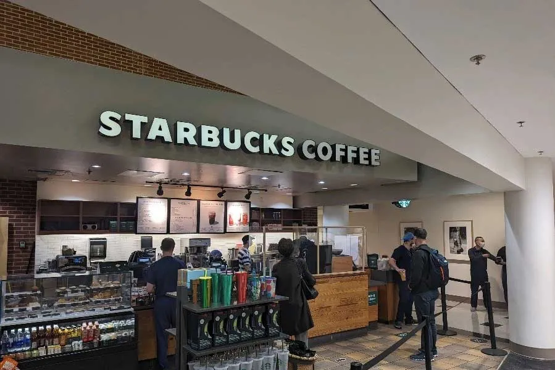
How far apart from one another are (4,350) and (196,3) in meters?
4.33

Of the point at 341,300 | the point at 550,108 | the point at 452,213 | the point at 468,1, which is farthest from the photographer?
the point at 452,213

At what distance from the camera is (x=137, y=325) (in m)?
5.20

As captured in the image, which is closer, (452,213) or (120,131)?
(120,131)

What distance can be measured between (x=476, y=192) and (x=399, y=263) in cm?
192

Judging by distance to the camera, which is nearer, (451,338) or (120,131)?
(120,131)

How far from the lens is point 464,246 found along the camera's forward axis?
36.0ft

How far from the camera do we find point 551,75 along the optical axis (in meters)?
3.04

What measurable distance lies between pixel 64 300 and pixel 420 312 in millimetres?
4726

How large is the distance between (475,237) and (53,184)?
9.65 metres

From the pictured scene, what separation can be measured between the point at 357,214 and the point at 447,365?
9.15 meters

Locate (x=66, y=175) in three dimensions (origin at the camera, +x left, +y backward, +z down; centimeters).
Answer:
(351, -712, -16)

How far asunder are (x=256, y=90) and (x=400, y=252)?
674cm

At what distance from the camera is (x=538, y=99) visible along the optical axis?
11.8 ft

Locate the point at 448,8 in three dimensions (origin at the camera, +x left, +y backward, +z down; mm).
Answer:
(-852, -2133, -881)

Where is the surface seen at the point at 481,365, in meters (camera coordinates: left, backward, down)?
(-2.77, -5.80, 2.45)

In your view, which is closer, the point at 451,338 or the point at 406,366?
the point at 406,366

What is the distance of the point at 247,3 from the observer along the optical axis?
4.81 feet

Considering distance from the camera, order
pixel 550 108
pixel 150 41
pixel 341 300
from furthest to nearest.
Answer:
pixel 341 300 > pixel 550 108 > pixel 150 41

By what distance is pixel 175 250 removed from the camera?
10.0m

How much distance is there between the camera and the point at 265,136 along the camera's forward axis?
616 centimetres

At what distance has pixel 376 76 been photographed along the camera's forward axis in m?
2.26

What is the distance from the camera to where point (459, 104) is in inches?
139
